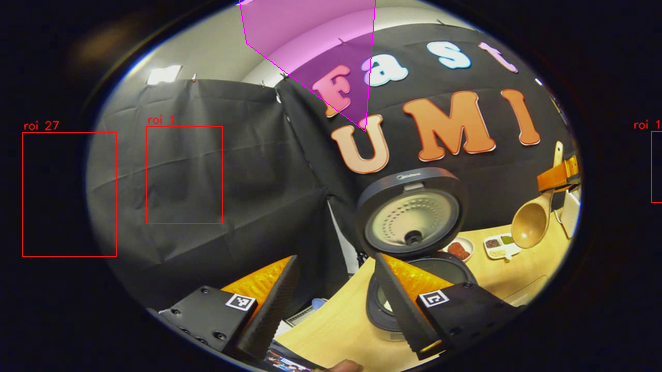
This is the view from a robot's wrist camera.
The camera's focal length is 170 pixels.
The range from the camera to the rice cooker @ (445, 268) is 28.3 cm.
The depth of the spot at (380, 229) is 32.9 cm.
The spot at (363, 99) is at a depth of 70.6 cm.
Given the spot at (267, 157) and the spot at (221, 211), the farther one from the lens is the spot at (267, 157).
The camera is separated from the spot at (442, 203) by 25.9 cm.
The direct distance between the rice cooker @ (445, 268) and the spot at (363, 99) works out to 84.3 cm.
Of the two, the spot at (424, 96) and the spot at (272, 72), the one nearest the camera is the spot at (424, 96).
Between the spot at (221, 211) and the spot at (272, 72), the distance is 141.1 cm.
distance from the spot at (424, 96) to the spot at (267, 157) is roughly 84.1 cm
